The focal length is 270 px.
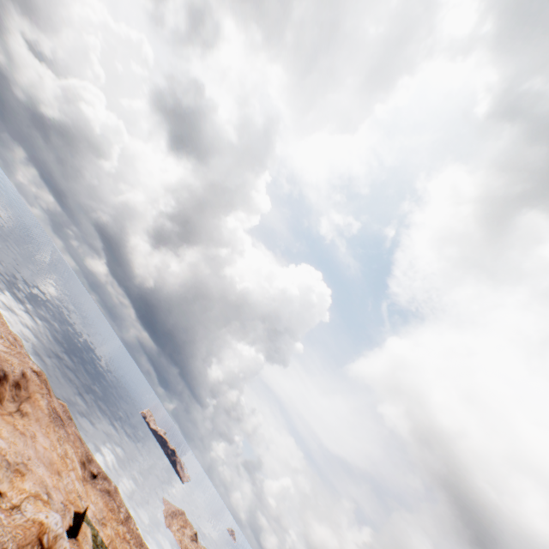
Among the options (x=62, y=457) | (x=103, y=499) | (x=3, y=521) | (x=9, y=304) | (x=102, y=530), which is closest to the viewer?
(x=3, y=521)

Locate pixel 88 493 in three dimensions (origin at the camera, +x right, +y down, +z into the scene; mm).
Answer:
(-23320, 27521, 34469)

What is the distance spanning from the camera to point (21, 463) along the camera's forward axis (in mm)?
21438

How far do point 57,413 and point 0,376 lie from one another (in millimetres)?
12133

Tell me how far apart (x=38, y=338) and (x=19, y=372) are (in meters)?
66.4

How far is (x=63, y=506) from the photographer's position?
24234 mm

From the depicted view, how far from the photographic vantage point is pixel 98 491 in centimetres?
3678

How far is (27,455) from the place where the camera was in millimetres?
22750

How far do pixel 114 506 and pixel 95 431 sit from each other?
46628mm

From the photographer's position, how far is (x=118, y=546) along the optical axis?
35.0 m

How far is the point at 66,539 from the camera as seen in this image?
64.2ft

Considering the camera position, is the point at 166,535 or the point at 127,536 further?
the point at 166,535

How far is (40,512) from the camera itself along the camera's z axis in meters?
19.6

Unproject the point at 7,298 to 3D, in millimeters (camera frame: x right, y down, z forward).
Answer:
(-71183, 6284, 73125)

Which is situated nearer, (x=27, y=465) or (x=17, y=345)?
(x=27, y=465)

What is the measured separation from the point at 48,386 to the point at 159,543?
6834 centimetres

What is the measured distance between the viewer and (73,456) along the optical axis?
30.9m

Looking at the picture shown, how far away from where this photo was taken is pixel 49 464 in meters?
25.3

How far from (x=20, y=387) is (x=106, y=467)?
58.8 m

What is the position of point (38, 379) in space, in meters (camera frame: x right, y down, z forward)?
(-25.28, 11.24, 29.36)

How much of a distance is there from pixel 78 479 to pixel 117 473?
55539mm

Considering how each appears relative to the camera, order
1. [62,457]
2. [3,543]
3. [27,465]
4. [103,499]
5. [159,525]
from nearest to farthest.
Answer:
[3,543]
[27,465]
[62,457]
[103,499]
[159,525]

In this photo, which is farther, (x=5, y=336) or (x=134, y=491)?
(x=134, y=491)
